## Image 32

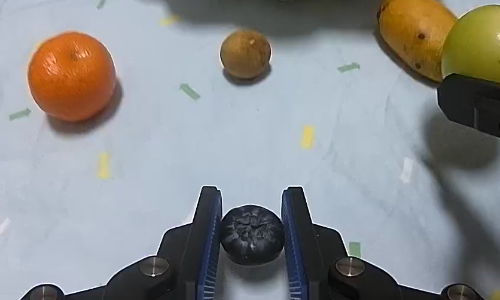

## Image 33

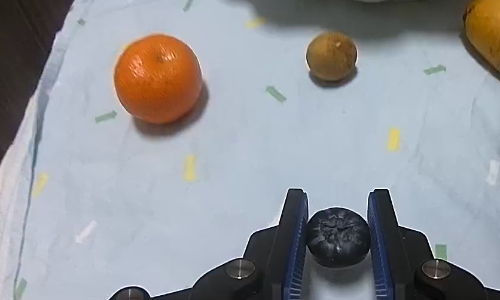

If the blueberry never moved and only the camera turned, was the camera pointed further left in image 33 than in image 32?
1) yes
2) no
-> 1
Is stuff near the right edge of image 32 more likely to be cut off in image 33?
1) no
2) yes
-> 2
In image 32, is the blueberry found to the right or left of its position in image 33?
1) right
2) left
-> 2
